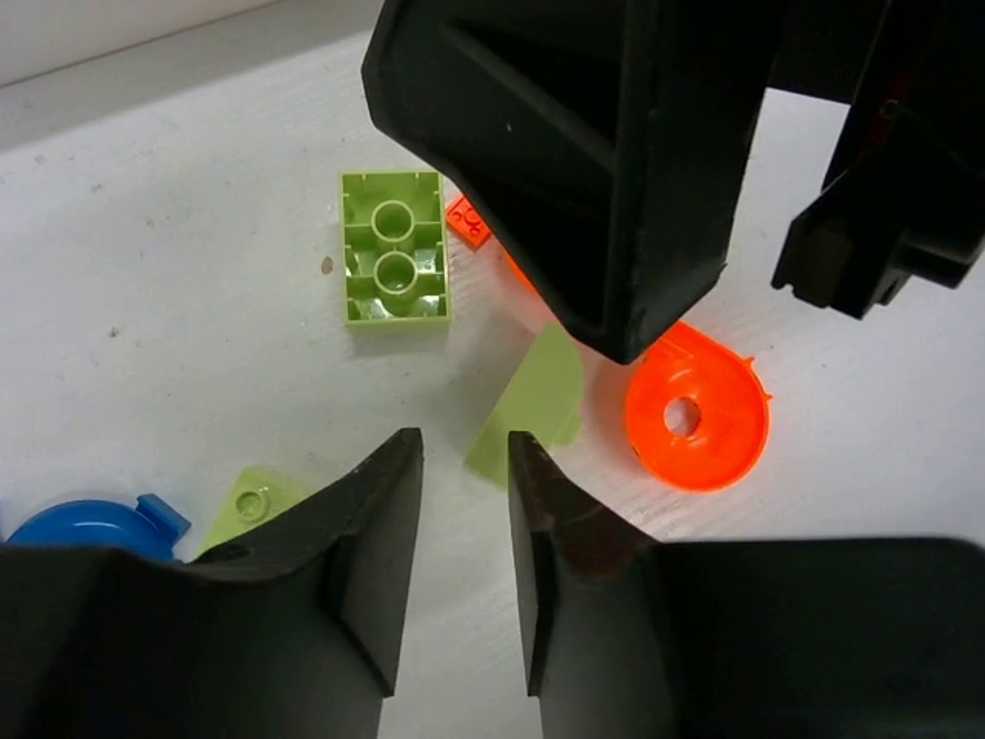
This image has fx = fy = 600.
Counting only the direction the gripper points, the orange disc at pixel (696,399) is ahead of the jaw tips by 3.6 cm.
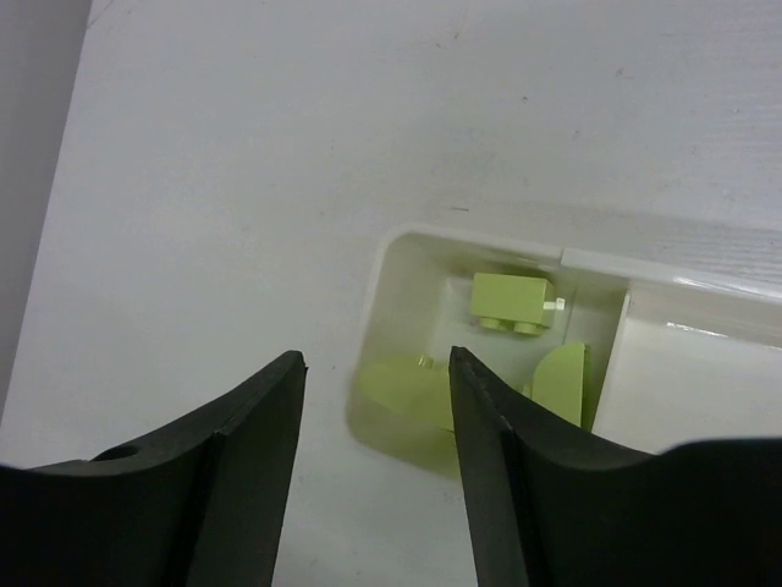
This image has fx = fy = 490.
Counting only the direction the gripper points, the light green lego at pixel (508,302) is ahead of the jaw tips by 4.9 cm.
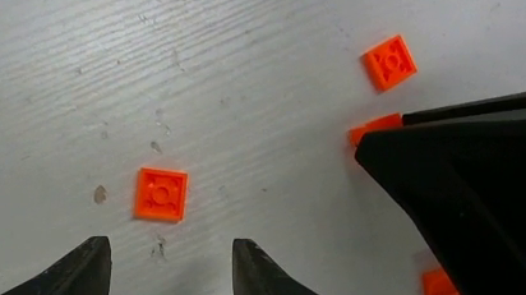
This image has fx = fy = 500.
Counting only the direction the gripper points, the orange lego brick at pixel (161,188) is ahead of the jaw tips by 2.6 cm.
